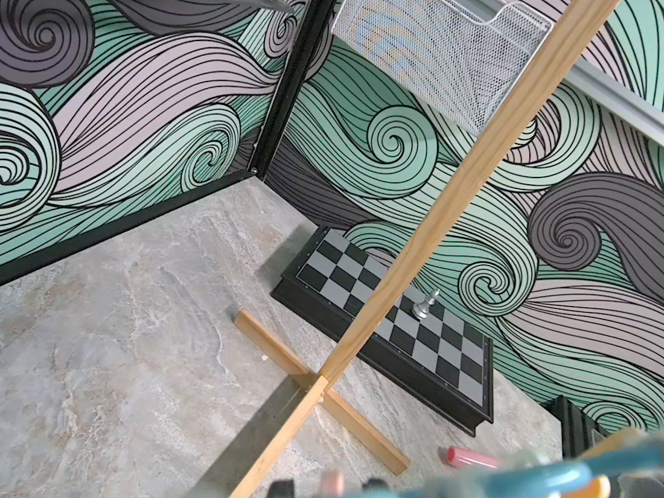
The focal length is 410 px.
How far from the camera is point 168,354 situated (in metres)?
0.456

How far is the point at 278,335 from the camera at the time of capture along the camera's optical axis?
1.814 feet

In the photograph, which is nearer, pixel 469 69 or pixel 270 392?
pixel 270 392

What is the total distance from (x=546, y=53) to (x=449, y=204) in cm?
13.8

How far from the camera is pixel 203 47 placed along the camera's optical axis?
556mm

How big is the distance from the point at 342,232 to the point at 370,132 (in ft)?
0.658

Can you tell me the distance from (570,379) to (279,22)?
0.792 m

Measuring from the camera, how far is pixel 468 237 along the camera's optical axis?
2.469 ft

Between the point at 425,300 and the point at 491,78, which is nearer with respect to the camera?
the point at 491,78

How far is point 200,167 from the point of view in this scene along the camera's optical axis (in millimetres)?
707

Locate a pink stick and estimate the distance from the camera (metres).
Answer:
(472, 456), 0.532 metres

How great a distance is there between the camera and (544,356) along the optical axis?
76.9 cm

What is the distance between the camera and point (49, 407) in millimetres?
363

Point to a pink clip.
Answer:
(333, 486)

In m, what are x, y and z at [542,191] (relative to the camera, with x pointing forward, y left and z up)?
(0.675, -0.346, 0.086)

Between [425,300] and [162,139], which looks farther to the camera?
[425,300]

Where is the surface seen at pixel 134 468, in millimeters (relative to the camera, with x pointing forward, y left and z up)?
(360, 181, -189)

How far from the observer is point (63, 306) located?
437 millimetres

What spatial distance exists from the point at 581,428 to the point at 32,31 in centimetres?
93.8
